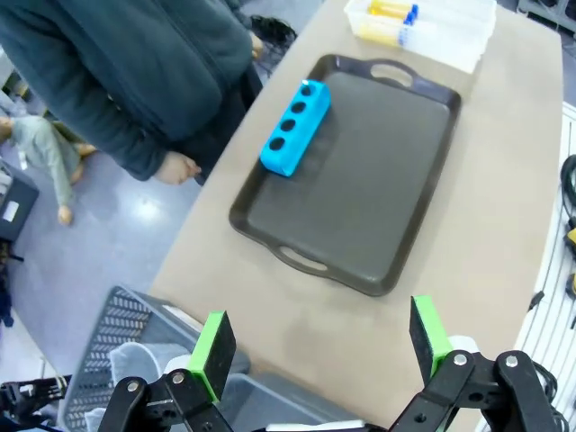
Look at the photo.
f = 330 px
Tell which is farther away: point (136, 136) or point (149, 236). -> point (149, 236)
Let me know whether point (123, 134) is farther from the camera than 10 inches. (yes/no) -> yes
Is point (233, 97) more than 10 inches from where the picture was taken? (yes/no) -> yes
So how far away from us is point (551, 104) in this picture? -> 18.8 inches
